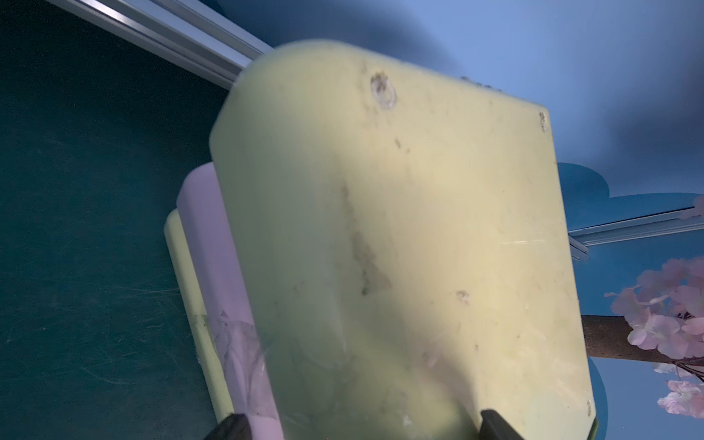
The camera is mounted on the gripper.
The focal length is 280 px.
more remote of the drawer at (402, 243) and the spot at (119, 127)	The spot at (119, 127).
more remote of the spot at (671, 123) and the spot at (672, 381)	The spot at (671, 123).
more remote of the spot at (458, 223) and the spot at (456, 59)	The spot at (456, 59).
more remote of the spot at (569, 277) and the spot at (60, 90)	The spot at (60, 90).
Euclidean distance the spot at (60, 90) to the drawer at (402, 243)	10.8 inches.
